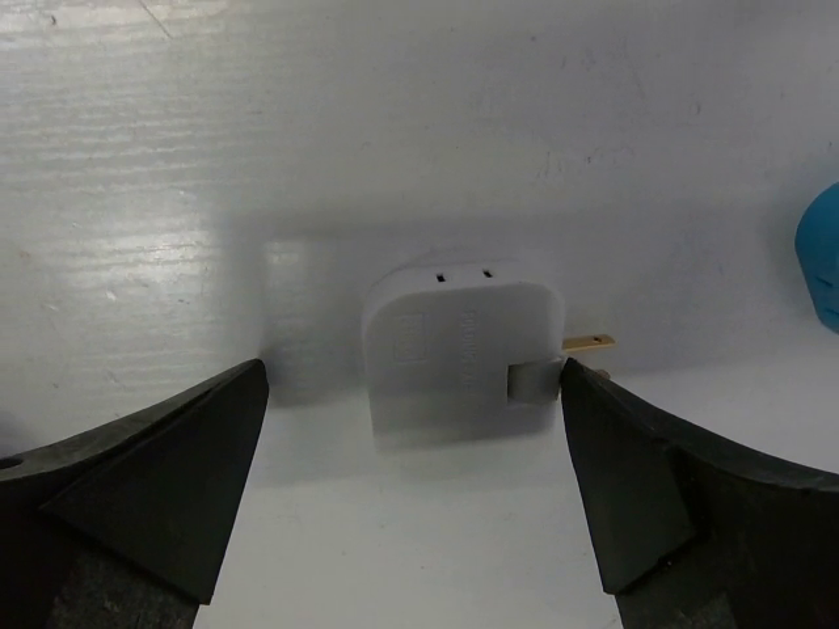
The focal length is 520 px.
After turning the image 90 degrees counterclockwise, is the white charger at (447, 326) above or below the teal charger at (817, 239)?
Below
If this photo were printed on clear film and viewed from the front, would the white charger at (447, 326) be on the right or left of the teal charger at (817, 239)?
Left
